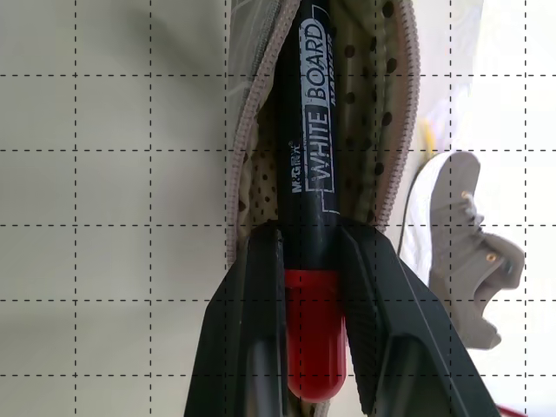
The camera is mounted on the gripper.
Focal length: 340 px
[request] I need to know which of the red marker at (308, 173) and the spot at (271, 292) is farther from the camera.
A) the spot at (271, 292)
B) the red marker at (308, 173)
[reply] B) the red marker at (308, 173)
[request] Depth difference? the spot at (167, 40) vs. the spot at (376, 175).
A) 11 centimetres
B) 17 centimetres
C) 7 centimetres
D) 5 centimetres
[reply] D) 5 centimetres
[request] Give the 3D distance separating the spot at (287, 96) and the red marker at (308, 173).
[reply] 2 centimetres
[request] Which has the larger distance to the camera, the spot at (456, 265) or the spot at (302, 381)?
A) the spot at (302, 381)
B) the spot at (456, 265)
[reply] B) the spot at (456, 265)
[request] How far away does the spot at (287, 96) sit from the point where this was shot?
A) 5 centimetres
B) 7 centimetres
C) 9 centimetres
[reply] C) 9 centimetres
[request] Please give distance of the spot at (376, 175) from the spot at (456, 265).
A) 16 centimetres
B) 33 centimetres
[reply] B) 33 centimetres
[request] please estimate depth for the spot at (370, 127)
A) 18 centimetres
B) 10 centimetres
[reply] B) 10 centimetres
